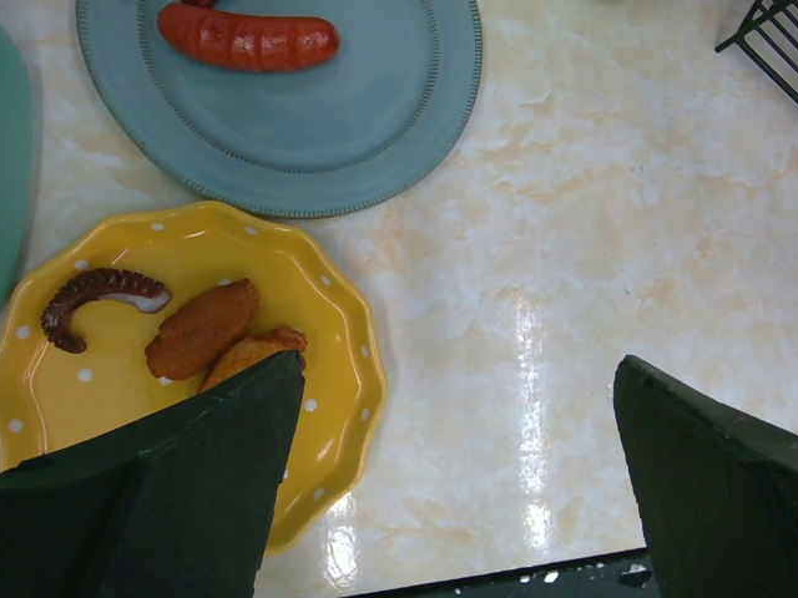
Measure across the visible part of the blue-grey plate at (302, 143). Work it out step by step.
True size ~ 19.9 cm
Edge pixels: (109, 108), (471, 108)
Size in pixels = 471 - 109 = 362 px
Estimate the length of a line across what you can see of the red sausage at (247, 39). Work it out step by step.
True size ~ 9.2 cm
Edge pixels: (159, 30), (337, 50)
Size in pixels = sqrt((337 - 159)**2 + (50 - 30)**2) = 179 px
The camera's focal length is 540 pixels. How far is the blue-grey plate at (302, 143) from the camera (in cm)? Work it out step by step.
Depth = focal length * true size / size in pixels = 540 * 19.9 / 362 = 29.7 cm
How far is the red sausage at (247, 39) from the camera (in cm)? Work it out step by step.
Depth = focal length * true size / size in pixels = 540 * 9.2 / 179 = 27.8 cm
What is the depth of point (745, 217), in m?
0.40
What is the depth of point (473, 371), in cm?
34.5
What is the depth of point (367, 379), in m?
0.31
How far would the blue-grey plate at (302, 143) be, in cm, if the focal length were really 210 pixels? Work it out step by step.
Depth = focal length * true size / size in pixels = 210 * 19.9 / 362 = 11.5 cm
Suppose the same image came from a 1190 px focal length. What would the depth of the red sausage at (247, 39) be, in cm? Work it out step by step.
Depth = focal length * true size / size in pixels = 1190 * 9.2 / 179 = 61.2 cm
